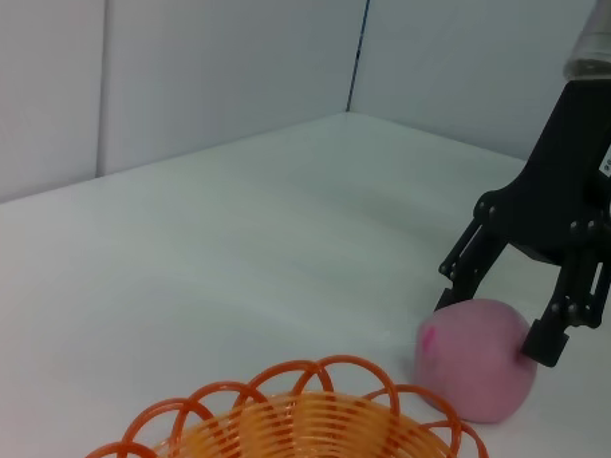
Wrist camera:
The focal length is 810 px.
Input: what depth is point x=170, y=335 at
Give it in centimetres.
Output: about 43.0 centimetres
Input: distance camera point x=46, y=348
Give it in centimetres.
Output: about 40.1 centimetres
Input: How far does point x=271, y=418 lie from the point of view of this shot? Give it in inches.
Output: about 12.9 inches
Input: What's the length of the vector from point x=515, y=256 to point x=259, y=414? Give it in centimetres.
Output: about 33.1 centimetres
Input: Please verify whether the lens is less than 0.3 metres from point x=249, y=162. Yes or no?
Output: no
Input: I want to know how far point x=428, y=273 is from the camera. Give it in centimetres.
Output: about 54.8 centimetres
